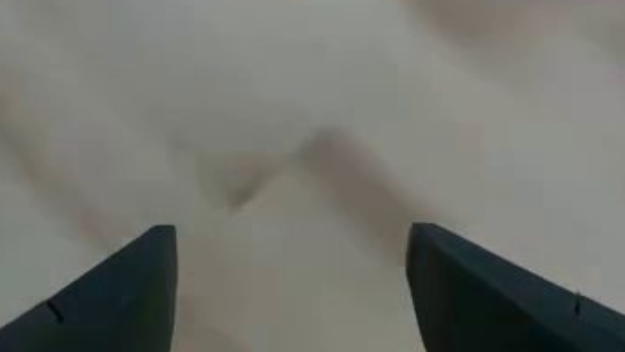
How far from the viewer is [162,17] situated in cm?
19.4

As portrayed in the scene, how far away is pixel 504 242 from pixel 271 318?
0.260 feet

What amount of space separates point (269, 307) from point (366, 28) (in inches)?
3.83

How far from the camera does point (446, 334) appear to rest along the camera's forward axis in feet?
0.311

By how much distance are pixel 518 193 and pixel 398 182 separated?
0.127 feet

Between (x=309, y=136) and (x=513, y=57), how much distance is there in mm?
71

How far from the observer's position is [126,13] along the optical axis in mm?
193

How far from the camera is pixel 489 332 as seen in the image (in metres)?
0.083

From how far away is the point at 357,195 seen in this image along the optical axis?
197mm

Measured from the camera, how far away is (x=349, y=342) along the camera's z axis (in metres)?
0.197

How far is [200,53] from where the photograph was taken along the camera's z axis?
7.65 inches

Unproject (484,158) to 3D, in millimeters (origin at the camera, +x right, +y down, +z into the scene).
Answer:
(55, -6, 198)

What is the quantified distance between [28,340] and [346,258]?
0.142 metres

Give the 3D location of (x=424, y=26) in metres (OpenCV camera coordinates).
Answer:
(0.036, -0.049, 0.197)

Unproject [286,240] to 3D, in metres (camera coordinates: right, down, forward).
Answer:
(-0.009, 0.021, 0.196)

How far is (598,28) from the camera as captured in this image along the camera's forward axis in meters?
0.200

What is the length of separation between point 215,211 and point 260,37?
0.060 m

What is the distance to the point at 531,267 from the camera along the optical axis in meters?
0.199
